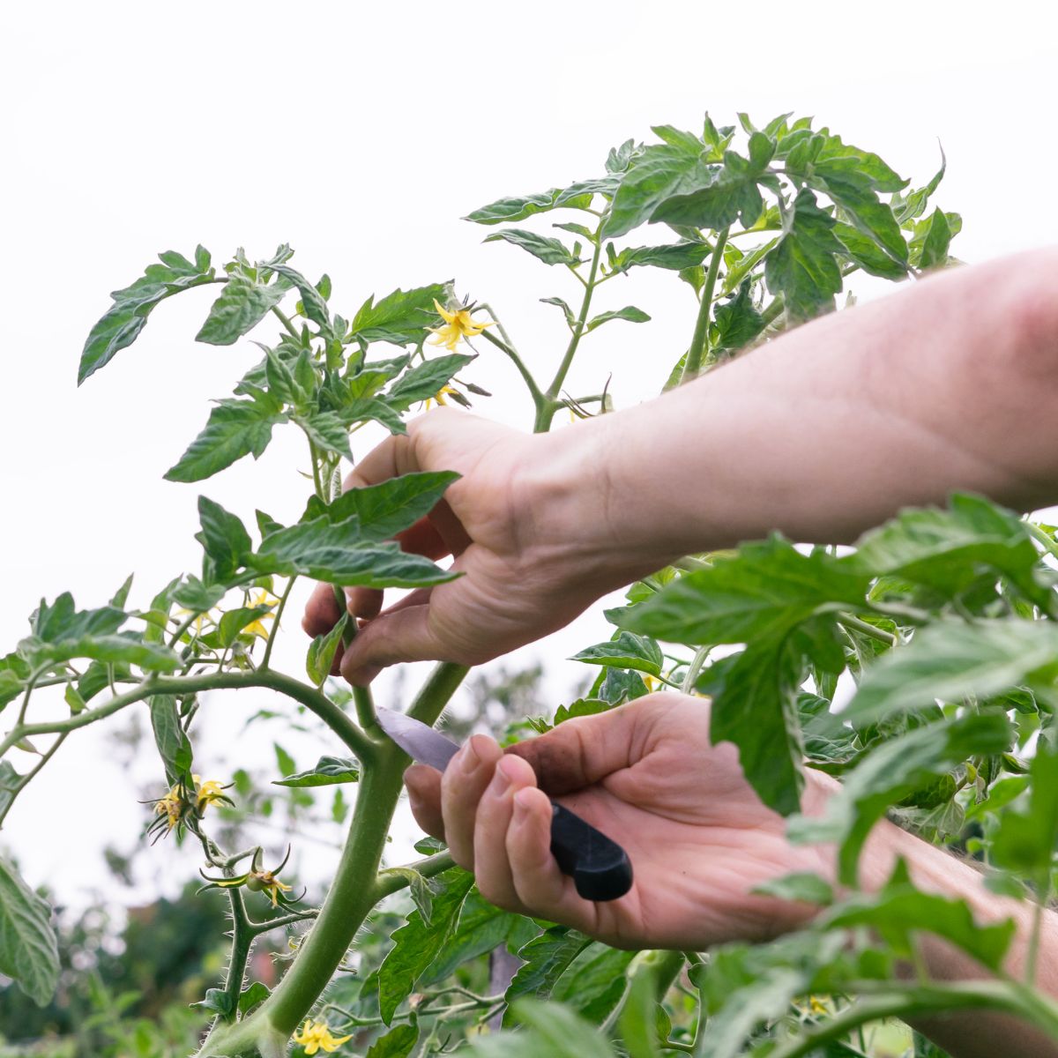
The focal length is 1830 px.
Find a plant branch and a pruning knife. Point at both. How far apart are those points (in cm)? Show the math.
Plant branch: pixel (704, 313), depth: about 75.9 cm
Pruning knife: pixel (567, 826), depth: about 69.3 cm
Offset across the image: about 21.1 cm
Depth offset = 75.9 - 69.3 = 6.6 cm
Distance = sqrt(offset across the image^2 + depth offset^2) = sqrt(21.1^2 + 6.6^2) = 22.1 cm
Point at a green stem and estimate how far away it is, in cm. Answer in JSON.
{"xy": [573, 340], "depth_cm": 75.6}
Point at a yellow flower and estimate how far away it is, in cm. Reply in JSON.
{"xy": [455, 327], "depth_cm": 75.2}
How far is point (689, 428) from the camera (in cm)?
63.4
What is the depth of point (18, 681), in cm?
61.3
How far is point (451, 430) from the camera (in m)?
0.714
